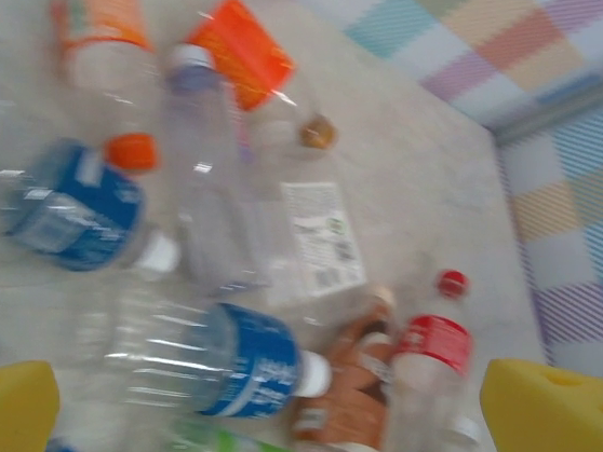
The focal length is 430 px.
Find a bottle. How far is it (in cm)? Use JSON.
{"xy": [217, 204], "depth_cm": 28.0}
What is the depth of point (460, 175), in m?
0.627
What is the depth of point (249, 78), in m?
0.330
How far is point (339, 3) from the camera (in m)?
0.504
